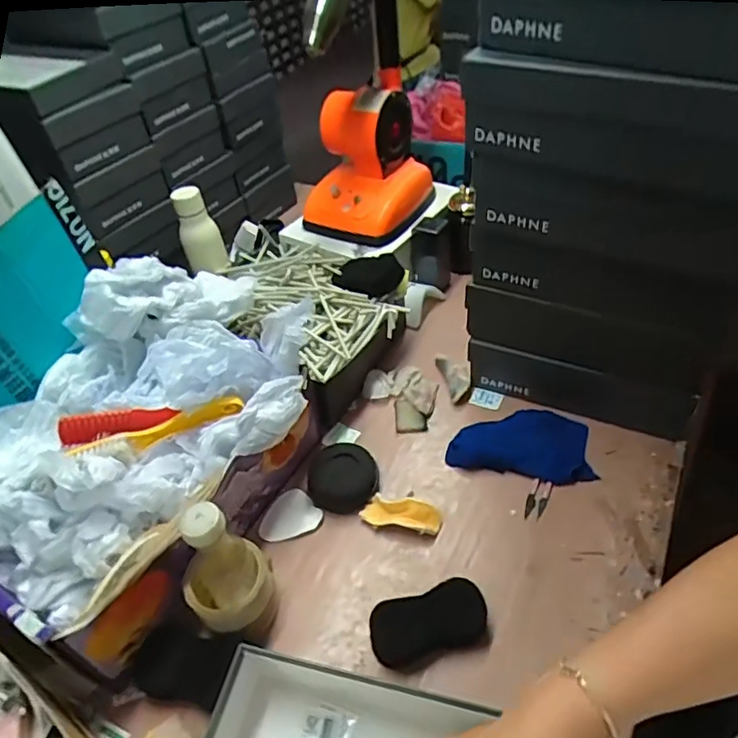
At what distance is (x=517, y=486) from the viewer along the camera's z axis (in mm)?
739

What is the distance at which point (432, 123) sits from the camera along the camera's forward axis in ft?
3.75

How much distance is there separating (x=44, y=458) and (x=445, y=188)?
2.608ft

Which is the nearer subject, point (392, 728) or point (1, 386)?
point (392, 728)

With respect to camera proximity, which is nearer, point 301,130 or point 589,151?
point 589,151

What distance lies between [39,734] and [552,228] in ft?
2.26

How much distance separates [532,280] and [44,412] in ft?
2.00

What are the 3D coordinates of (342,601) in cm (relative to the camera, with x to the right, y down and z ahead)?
(-3.1, 26.8, 65.7)

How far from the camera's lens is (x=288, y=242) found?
3.310 ft

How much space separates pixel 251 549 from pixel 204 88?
77.5 cm

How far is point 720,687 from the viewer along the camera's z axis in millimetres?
360

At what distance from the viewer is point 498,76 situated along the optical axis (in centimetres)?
55.8

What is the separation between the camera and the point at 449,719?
56.3 centimetres

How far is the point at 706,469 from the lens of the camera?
3.400ft

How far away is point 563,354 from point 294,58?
62.0 centimetres

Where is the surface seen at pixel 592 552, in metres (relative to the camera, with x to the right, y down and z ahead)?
(0.263, 0.216, 0.671)

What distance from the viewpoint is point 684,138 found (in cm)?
50.3

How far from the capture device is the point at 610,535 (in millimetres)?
683

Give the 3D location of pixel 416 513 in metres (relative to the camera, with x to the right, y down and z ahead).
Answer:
(0.059, 0.181, 0.713)

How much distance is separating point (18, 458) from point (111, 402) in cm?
12.0

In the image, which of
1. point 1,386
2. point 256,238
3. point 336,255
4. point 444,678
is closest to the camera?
point 444,678

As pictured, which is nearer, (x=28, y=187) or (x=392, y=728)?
(x=392, y=728)

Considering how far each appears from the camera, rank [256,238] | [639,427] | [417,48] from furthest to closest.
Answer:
[417,48] → [256,238] → [639,427]
